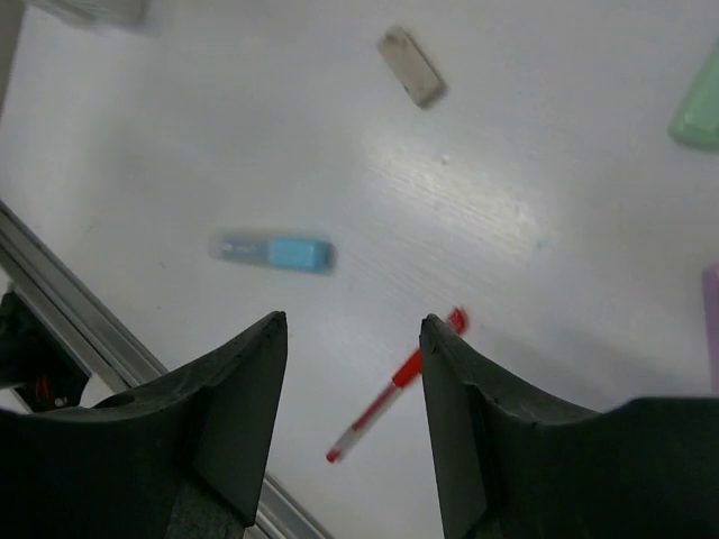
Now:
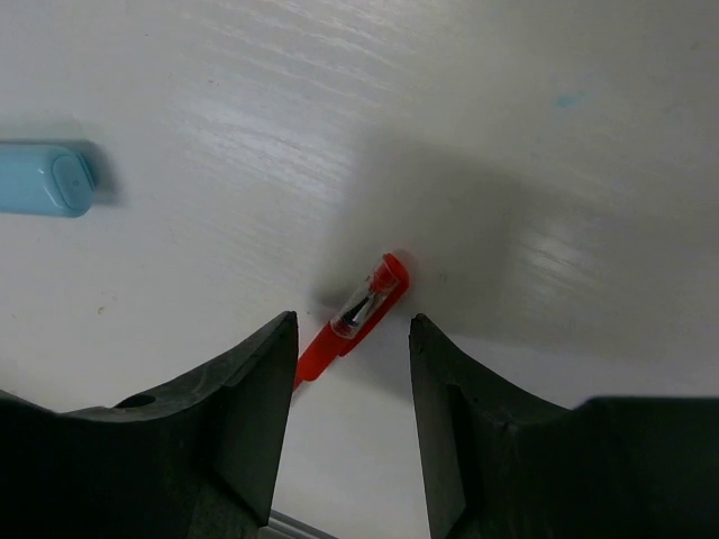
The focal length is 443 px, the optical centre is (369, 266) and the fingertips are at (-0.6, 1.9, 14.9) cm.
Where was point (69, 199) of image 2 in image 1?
[316, 262]
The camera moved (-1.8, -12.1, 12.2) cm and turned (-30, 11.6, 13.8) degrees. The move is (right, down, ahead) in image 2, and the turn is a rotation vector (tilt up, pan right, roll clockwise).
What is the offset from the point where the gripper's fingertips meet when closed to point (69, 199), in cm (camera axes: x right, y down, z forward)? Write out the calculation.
In image 1: (316, 262)
Lens distortion: small
With the camera's turn undone = (316, 262) rotated by (30, -11.6, -13.8) degrees = (173, 29)
Shift in y = 29 - 199 = -170 px
Pixels from centre = 29 - 266 = -237 px
Depth = (focal length · move down - pixels from centre · move ahead) / shift = (443 · (-12.1) - (-237) · 12.2) / (-170) = (-5360.3 - (-2891.4)) / (-170) = -2468.9 / (-170) = 14.5 cm
Right of the camera ≈ -10.0 cm
Down from the camera ≈ -2.2 cm
From the fingertips = (right, down, depth) - fingertips = (-10.0, -2.2, 14.5) - (-0.6, 1.9, 14.9) = (-9.4, -4.1, -0.4) cm
Is that point where the fingertips would close? no
